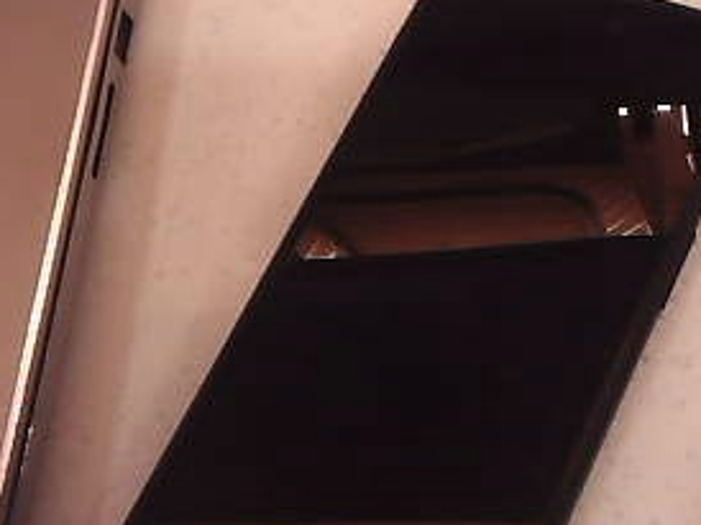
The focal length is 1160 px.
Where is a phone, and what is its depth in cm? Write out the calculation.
Position in the image: (392, 431)
Opposite edges: (273, 260), (612, 410)
Size in pixels = sqrt((612 - 273)**2 + (410 - 260)**2) = 371 px
True size ~ 8.0 cm
Distance from the camera = focal length * true size / size in pixels = 1160 * 8.0 / 371 = 25.0 cm
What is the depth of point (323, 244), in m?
0.252
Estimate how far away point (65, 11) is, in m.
0.288
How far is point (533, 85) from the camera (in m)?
0.258
